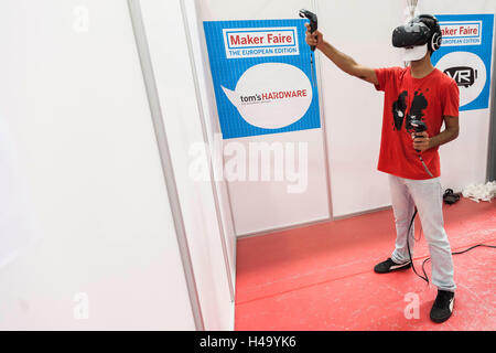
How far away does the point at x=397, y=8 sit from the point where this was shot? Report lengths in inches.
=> 104 in.
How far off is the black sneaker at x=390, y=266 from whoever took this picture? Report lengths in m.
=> 2.11 m.
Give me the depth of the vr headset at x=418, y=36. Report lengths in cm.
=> 155 cm.
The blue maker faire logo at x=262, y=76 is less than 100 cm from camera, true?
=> No.
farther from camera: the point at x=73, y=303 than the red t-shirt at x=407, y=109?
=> No.
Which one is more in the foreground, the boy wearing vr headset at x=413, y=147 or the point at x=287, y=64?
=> The boy wearing vr headset at x=413, y=147.
